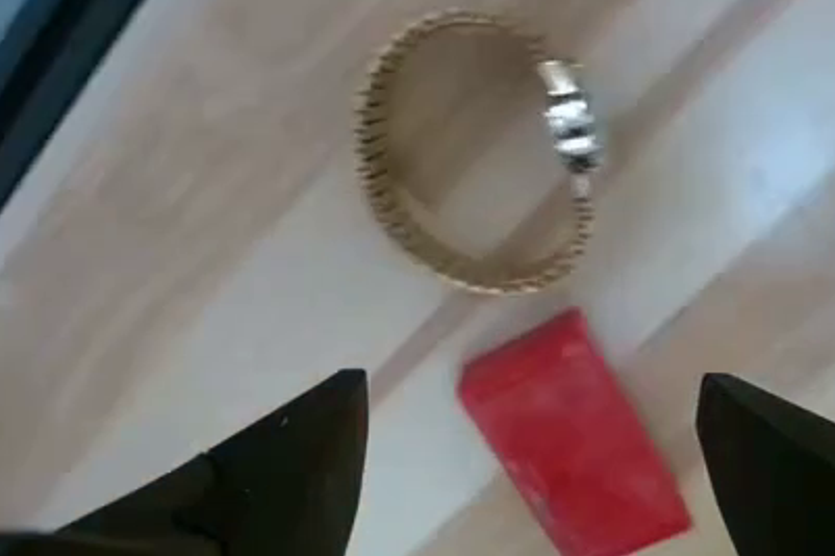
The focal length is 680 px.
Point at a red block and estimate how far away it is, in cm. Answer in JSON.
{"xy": [542, 396], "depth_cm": 16.5}
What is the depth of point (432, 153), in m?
0.155
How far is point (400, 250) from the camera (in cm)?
15.5
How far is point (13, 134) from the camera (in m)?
0.163
